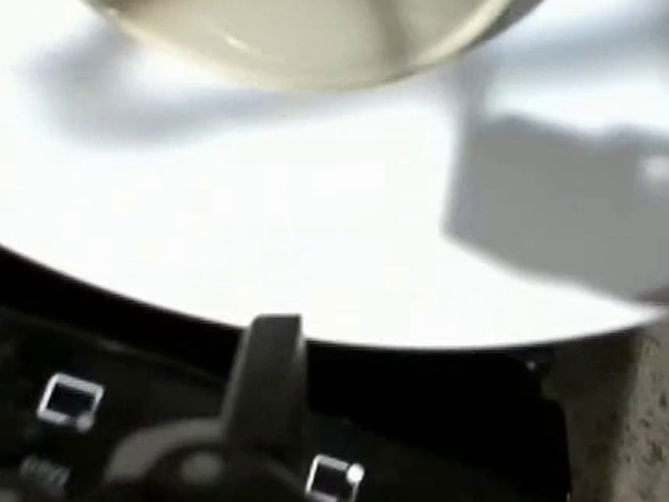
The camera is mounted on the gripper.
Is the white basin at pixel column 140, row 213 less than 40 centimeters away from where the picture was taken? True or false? True
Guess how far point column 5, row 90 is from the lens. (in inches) Roughly 11.6 inches
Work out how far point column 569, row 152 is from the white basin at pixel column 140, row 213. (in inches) Roughly 4.5 inches
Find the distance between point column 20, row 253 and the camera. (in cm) Roughly 28.9 centimeters
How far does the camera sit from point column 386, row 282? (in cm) Roughly 30.4 centimeters
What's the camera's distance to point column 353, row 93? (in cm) Roughly 32.9 centimeters
